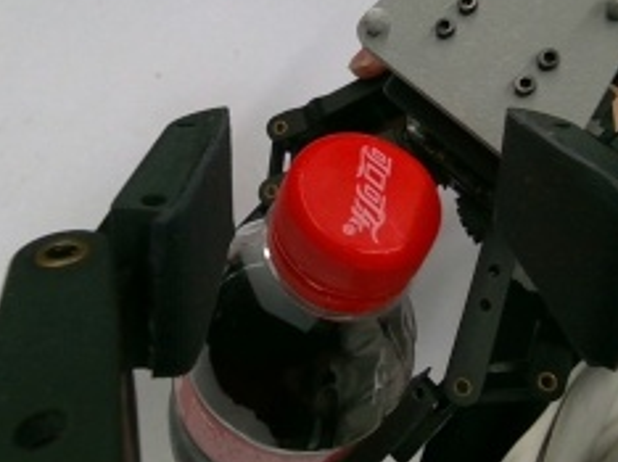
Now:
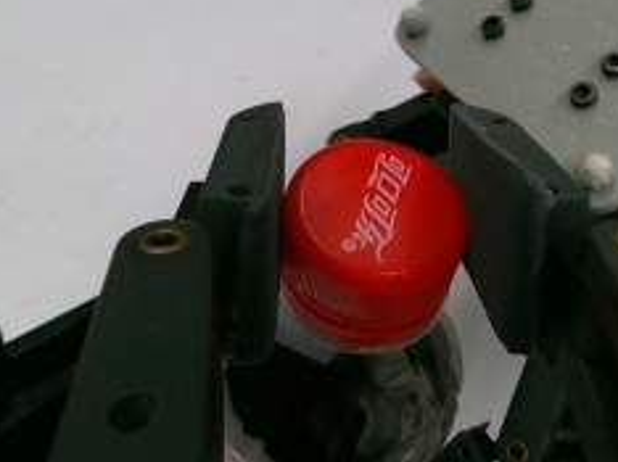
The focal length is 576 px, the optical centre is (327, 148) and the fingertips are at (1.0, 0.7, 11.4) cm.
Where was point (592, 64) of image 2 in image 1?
[530, 60]
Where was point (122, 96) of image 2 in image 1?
[34, 92]
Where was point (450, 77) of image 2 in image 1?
[410, 71]
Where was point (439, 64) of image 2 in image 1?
[400, 59]
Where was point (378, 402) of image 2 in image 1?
[348, 368]
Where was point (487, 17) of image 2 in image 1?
[439, 19]
